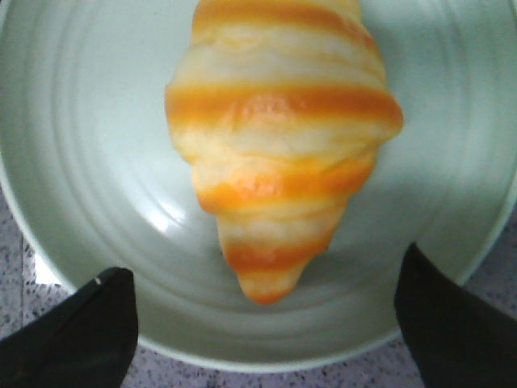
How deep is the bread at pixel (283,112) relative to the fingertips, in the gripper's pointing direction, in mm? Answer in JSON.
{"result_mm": 21}
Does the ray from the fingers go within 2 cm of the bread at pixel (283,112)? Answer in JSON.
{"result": false}
